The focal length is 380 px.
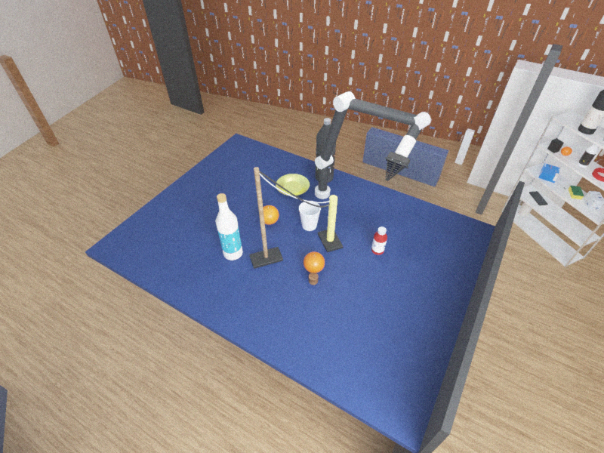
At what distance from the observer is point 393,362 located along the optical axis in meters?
1.204

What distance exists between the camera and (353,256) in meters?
1.500

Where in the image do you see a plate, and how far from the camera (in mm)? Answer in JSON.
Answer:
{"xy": [293, 184], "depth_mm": 1792}

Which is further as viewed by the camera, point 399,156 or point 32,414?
point 32,414

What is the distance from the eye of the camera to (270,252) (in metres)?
1.494

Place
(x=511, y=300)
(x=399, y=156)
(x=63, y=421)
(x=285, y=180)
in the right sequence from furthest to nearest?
(x=511, y=300), (x=63, y=421), (x=285, y=180), (x=399, y=156)

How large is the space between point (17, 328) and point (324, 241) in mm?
2070

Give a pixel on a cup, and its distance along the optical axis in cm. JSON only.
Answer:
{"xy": [309, 220], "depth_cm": 153.7}

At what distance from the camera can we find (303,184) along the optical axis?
1.787m

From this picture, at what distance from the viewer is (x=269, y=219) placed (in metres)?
1.569

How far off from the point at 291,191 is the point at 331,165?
0.215 meters

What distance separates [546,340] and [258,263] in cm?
188.9

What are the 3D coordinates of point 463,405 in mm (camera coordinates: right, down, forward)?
(855, 947, 2014)

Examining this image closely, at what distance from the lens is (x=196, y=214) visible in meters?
1.663

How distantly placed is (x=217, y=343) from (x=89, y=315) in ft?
2.800

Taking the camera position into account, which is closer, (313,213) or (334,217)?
(334,217)

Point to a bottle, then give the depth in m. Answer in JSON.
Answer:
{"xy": [228, 230], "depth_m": 1.366}

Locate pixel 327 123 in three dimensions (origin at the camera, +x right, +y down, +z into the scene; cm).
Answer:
(10.7, -43.5, 160.5)

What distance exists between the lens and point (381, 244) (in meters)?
1.461

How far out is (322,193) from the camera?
1704mm
